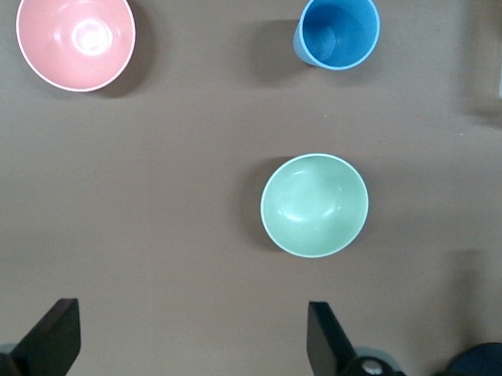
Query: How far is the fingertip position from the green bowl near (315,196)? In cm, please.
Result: 39.9
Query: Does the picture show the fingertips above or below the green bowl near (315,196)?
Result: below
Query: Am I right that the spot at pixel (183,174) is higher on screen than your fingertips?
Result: yes
